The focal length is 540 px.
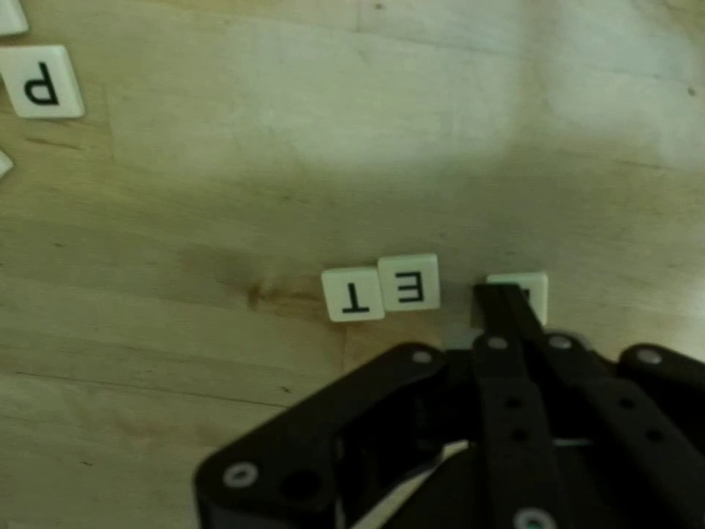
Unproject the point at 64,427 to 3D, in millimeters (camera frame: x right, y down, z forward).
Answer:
(-118, 67, 232)

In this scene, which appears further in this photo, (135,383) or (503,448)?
(135,383)

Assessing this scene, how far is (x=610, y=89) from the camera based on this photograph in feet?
0.451

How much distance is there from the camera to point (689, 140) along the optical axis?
0.141 metres

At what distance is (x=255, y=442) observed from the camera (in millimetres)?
94

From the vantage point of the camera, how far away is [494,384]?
101 millimetres

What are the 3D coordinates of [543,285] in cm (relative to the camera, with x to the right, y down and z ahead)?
(6.1, 0.7, 16.8)

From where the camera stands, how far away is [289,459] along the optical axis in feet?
0.295

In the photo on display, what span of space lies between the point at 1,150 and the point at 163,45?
0.064 m

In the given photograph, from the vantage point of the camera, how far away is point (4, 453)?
24.5cm

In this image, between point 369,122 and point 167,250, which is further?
point 167,250

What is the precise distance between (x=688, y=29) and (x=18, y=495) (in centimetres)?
31.5

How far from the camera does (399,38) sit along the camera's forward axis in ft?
0.458

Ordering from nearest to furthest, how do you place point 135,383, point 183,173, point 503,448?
point 503,448, point 183,173, point 135,383

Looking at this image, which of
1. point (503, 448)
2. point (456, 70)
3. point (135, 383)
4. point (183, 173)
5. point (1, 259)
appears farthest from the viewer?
point (135, 383)

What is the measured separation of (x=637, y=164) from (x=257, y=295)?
125mm

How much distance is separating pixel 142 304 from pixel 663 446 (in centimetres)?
16.7

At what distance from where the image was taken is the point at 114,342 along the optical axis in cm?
20.5

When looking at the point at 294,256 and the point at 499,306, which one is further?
the point at 294,256

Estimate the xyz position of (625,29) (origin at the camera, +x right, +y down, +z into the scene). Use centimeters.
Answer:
(6.8, -5.9, 13.0)

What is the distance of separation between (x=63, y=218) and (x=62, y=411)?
0.090 m

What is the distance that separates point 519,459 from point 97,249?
15.6 cm

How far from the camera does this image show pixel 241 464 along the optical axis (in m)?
0.089
